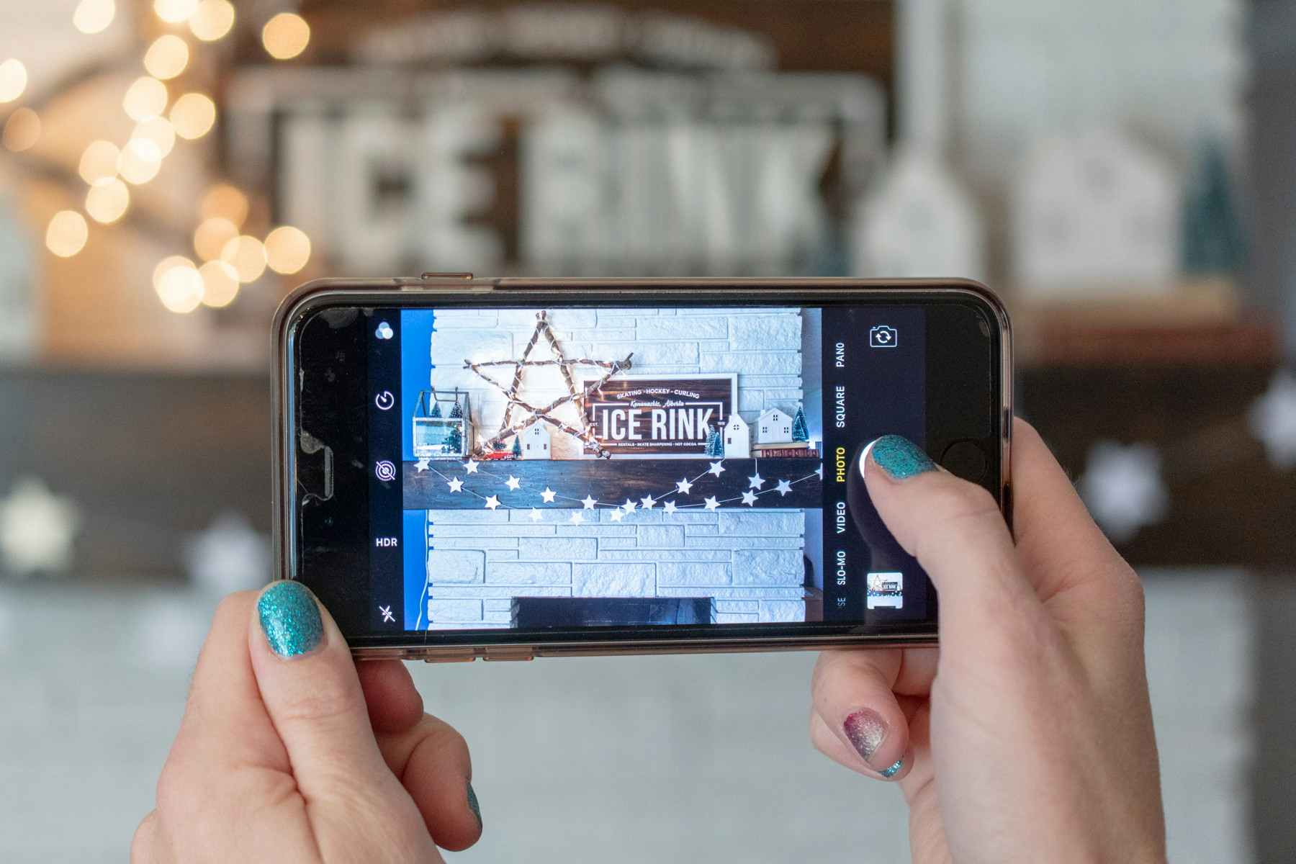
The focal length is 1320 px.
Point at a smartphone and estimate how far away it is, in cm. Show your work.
Location: (621, 455)
Opposite edges: (279, 476), (1010, 429)
Size in the image = √((1010 - 279)² + (476 - 429)²) = 733 px
Real size ≈ 14.3 cm
Depth = focal length · real size / size in the image = 1320 · 14.3 / 733 = 25.8 cm
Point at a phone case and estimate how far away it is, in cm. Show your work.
Location: (582, 293)
Opposite edges: (276, 428), (1007, 448)
Size in the image = √((1007 - 276)² + (448 - 428)²) = 731 px
Real size ≈ 14.0 cm
Depth = focal length · real size / size in the image = 1320 · 14.0 / 731 = 25.3 cm
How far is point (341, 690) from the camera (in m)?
0.236
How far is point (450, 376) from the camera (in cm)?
25.5
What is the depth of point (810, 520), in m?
0.258
